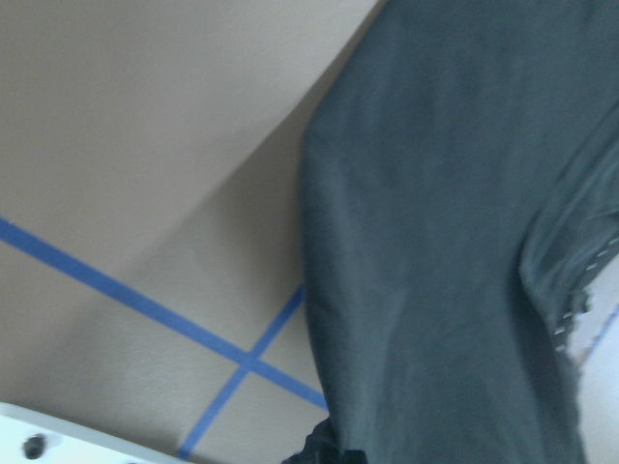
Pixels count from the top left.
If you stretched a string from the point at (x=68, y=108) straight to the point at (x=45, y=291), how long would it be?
That's roughly 9.5 cm.
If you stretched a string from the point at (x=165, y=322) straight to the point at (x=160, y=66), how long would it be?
That's roughly 14.4 cm.
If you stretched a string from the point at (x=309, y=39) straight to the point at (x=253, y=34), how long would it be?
That's roughly 3.2 cm.
